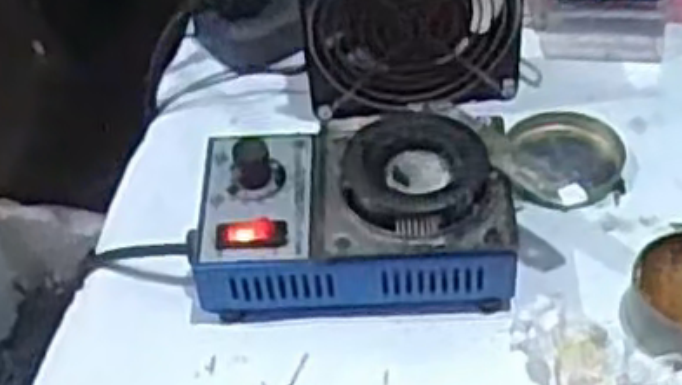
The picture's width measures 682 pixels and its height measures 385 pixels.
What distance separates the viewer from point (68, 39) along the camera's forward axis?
2.667 ft

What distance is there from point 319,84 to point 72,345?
0.20 meters

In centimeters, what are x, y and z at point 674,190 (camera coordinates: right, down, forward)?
(17.7, -0.1, 59.0)

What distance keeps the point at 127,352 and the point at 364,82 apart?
7.82 inches

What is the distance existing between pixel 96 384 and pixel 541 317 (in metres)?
0.21

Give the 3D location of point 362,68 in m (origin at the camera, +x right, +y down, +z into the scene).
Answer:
(0.013, -0.067, 0.626)

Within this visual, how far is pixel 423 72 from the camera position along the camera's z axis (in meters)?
0.63

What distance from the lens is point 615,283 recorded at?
55.0 cm

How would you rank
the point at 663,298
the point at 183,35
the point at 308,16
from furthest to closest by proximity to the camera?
the point at 183,35 → the point at 308,16 → the point at 663,298

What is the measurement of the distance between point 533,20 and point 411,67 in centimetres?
10.0

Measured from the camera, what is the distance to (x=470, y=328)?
536 mm

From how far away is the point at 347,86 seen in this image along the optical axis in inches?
24.84

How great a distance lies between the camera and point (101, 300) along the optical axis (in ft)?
1.85

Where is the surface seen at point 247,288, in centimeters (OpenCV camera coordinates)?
(-4.3, 4.5, 53.0)

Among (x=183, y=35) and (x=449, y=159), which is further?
(x=183, y=35)

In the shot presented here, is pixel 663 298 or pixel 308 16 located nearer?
pixel 663 298

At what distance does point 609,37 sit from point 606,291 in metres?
0.20

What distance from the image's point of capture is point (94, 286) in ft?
1.86

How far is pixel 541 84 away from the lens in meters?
0.66

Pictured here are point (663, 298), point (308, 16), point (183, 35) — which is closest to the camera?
point (663, 298)

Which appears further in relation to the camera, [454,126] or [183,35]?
[183,35]

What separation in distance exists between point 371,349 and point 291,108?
18.6 centimetres

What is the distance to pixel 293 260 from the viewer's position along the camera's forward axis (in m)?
0.52
